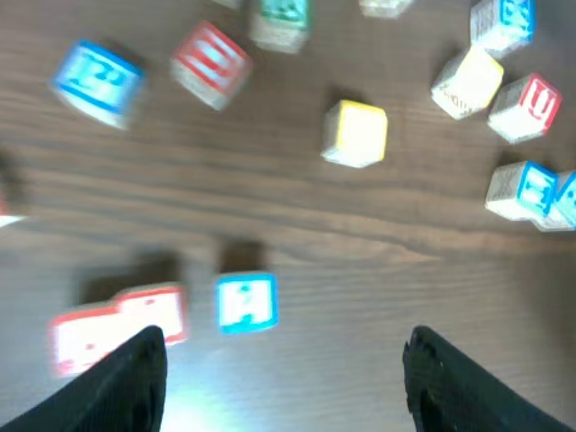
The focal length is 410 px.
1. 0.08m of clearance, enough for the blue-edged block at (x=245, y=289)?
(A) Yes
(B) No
(A)
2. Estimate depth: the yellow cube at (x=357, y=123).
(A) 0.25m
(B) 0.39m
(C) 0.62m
(A)
